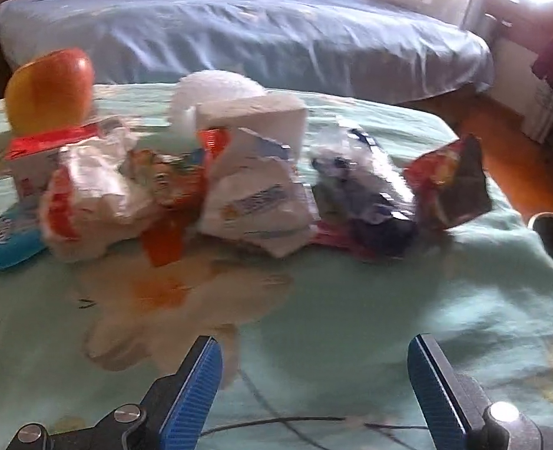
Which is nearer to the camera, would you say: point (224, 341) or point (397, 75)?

Point (224, 341), by the look of it.

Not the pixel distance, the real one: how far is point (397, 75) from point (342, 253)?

Estimated: 32.5 inches.

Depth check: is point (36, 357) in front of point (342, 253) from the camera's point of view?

yes

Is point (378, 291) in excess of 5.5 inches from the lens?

yes

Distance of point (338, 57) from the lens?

Around 26.5 inches.

